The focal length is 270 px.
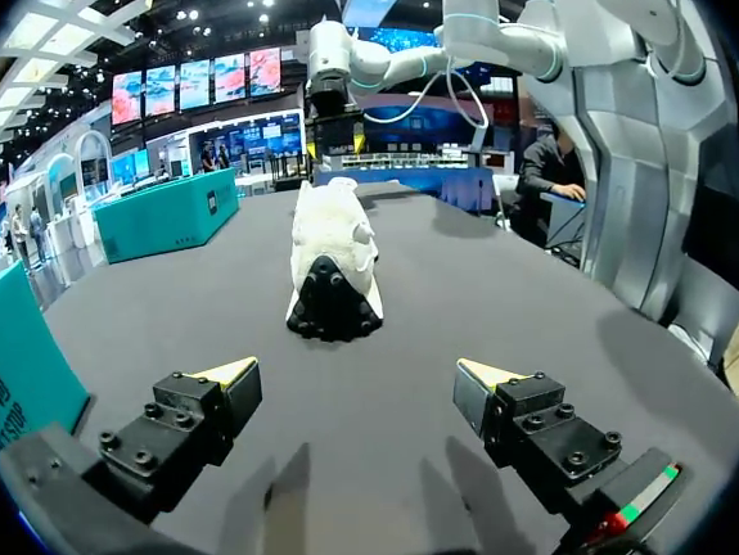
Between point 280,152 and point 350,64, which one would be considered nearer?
point 350,64

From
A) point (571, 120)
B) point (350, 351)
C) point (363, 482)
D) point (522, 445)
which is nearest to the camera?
point (522, 445)

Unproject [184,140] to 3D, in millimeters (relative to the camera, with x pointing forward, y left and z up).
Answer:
(4298, 3997, 2891)

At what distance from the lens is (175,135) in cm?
416.7

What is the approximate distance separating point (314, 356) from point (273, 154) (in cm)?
601.6

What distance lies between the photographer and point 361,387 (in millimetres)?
187

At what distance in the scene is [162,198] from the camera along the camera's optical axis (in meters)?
0.42

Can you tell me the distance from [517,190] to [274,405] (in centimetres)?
195.9

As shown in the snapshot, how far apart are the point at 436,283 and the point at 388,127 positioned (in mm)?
2745

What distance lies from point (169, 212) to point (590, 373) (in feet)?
2.26

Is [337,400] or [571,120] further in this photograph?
[571,120]

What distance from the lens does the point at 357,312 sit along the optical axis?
232 mm

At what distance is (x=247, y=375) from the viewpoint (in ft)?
0.30

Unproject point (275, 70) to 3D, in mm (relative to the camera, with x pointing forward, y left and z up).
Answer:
(4106, 1929, 4201)

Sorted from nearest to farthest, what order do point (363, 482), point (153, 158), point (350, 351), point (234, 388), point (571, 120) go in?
1. point (234, 388)
2. point (363, 482)
3. point (350, 351)
4. point (571, 120)
5. point (153, 158)

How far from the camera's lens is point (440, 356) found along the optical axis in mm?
210

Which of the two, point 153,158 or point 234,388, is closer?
point 234,388

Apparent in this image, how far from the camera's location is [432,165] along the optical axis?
2659mm

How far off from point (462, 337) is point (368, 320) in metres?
0.09

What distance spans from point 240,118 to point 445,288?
6.19 meters

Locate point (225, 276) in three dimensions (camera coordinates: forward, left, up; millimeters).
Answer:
(358, 209, -1)

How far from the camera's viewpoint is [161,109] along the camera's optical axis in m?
3.46

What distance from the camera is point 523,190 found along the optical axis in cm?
127.4
